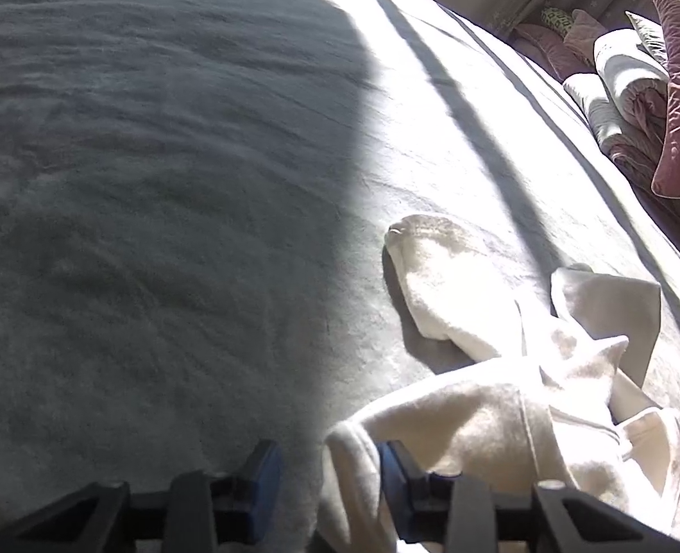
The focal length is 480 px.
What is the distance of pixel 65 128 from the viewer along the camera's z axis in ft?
0.680

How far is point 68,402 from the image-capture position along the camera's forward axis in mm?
130

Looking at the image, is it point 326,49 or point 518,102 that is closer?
point 326,49

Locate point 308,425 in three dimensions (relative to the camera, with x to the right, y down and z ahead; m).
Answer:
(-0.012, 0.054, 0.170)

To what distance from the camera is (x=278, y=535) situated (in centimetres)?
13.3

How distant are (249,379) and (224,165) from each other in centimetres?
12.5

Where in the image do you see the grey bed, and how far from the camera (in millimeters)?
(77,206), 181 millimeters

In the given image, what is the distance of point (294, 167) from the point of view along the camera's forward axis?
10.85 inches

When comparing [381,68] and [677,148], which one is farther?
[677,148]

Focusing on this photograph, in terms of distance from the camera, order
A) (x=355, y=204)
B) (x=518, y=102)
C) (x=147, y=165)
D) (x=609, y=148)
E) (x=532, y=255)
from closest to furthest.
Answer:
(x=147, y=165), (x=355, y=204), (x=532, y=255), (x=518, y=102), (x=609, y=148)

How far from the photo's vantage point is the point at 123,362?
14.9cm

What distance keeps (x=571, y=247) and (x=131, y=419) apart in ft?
1.395

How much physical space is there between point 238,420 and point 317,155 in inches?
7.51

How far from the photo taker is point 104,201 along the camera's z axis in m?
0.190

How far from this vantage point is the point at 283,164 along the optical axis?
0.272 metres

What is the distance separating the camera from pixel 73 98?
0.740 ft

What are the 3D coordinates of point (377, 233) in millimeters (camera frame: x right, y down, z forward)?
(21, -24, 272)

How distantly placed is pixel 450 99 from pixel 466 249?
35.7 cm
